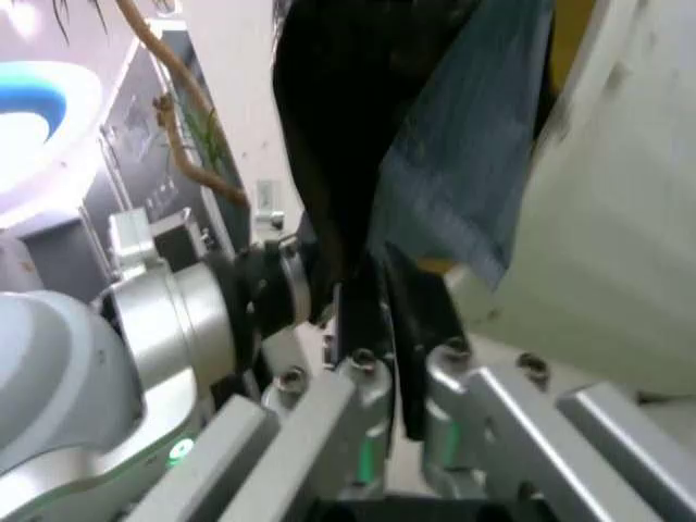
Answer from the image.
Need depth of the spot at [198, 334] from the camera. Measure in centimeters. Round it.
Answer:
21 centimeters.
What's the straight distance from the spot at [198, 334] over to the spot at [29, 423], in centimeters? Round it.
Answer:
8 centimeters.
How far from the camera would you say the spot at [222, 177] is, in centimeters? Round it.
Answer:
138 centimeters.
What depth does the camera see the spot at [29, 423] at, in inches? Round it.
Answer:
6 inches.
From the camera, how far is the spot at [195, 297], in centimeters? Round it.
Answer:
22 centimeters.
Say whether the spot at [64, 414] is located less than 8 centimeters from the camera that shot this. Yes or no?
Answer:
No.
